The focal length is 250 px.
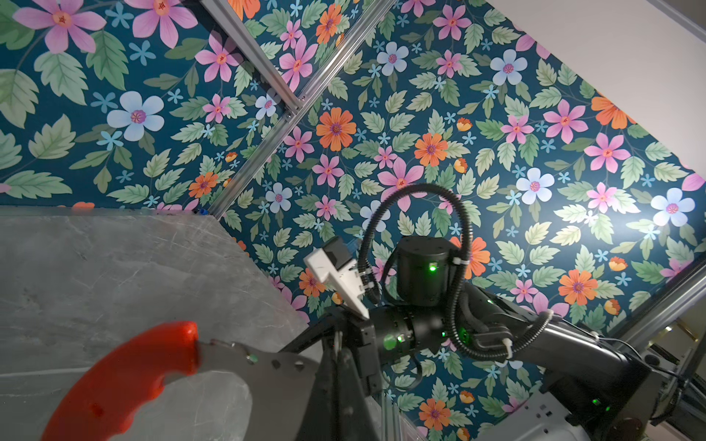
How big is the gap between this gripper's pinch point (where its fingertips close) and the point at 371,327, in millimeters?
155

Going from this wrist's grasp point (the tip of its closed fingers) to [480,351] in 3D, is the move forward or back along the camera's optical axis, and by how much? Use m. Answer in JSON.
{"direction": "forward", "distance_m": 0.171}

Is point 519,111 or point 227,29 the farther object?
point 519,111

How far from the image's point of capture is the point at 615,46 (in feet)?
2.057

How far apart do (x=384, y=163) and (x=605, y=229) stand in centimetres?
57.9

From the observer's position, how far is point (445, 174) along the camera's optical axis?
686 mm

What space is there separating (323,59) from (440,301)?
67.5 cm

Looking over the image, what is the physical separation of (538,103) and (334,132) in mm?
547

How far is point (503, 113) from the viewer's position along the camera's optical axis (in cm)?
65.7

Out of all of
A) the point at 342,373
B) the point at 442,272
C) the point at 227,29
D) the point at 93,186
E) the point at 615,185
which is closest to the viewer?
the point at 342,373

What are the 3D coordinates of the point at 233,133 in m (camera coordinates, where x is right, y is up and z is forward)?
(-0.266, 0.212, 0.627)

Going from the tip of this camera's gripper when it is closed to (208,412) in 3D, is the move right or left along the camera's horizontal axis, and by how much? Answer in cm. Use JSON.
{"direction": "left", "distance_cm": 17.9}

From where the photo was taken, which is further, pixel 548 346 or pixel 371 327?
pixel 548 346

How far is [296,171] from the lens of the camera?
758mm

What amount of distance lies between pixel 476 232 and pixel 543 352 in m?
0.430

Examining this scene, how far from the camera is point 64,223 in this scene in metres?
0.381

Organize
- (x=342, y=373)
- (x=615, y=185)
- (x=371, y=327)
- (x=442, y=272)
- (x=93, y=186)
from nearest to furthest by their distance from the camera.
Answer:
(x=342, y=373)
(x=371, y=327)
(x=442, y=272)
(x=93, y=186)
(x=615, y=185)

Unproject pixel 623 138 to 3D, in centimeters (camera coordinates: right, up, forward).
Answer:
(70.7, 19.7, 61.2)

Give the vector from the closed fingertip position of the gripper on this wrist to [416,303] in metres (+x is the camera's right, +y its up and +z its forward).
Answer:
(0.088, -0.033, 0.183)

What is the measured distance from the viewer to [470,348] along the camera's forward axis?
0.885 ft

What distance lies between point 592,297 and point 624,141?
373mm

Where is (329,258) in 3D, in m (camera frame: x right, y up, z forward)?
(-0.010, -0.036, 0.271)

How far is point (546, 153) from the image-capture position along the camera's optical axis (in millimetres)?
641

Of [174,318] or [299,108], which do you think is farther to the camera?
[299,108]

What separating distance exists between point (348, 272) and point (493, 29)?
2.541ft

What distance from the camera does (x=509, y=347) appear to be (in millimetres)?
262

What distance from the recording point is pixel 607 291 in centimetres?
62.8
